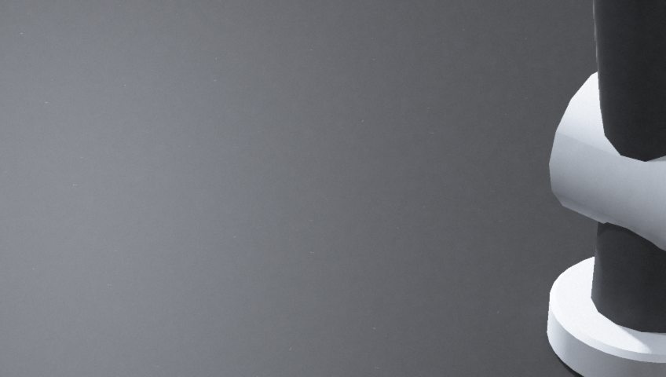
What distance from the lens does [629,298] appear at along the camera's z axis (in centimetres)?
111.4

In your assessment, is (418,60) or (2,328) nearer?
(2,328)

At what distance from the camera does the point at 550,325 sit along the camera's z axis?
1.160 metres

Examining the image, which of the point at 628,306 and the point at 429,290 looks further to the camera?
the point at 429,290

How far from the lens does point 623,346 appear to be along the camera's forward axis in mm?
1106

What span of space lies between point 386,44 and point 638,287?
0.567 m

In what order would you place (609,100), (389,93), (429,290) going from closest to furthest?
(609,100)
(429,290)
(389,93)

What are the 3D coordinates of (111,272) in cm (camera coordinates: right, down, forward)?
(-17.0, 6.4, 124.9)

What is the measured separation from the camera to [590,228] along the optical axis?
1.308 metres

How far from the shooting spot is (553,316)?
3.768 feet

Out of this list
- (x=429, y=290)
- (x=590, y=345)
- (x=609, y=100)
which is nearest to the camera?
(x=609, y=100)

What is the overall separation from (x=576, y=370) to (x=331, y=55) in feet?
1.802

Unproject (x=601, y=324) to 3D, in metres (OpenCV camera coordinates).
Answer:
(0.186, 0.094, 1.128)

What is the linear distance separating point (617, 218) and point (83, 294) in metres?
0.405

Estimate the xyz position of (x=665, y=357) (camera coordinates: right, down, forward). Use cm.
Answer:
(22.4, 11.4, 109.8)

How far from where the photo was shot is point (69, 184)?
1365mm

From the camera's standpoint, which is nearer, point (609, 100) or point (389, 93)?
point (609, 100)

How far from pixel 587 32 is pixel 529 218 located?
0.376 m

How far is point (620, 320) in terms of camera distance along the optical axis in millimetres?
1125

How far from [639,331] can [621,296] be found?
2.8 cm

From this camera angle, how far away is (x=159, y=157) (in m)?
1.407

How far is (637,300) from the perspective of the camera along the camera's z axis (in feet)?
3.645

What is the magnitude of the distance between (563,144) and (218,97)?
494mm
